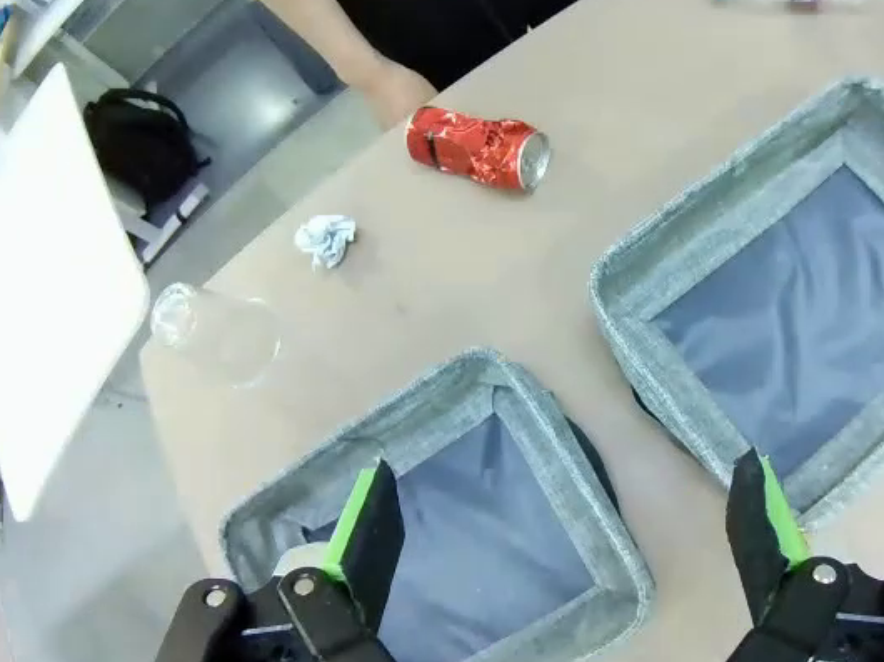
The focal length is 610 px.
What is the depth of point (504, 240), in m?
0.52
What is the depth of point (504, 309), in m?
0.50
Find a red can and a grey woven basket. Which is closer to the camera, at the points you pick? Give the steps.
Red can: at (502, 154), depth ≈ 48.8 cm
Grey woven basket: at (844, 270), depth ≈ 42.6 cm
Comparison: 42.6 < 48.8
Closer: grey woven basket
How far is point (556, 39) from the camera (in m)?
0.56
